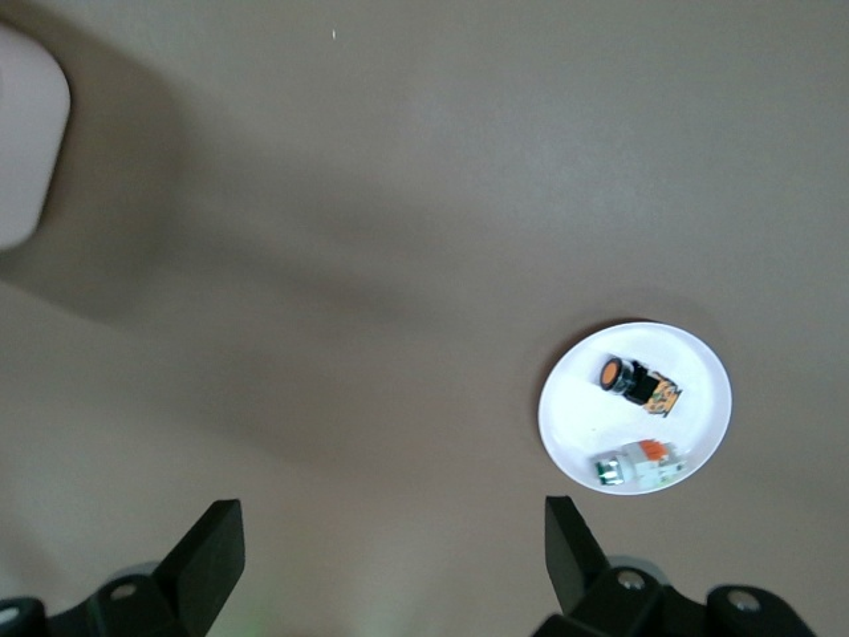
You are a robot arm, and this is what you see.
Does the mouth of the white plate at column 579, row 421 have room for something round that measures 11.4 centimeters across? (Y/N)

Y.

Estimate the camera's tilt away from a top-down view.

15 degrees.

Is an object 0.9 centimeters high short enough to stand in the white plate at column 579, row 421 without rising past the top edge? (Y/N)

Y.

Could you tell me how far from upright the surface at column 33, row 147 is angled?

9 degrees.

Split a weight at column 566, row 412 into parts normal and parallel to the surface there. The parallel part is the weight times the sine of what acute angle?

6 degrees.

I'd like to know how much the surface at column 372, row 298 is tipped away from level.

0 degrees.

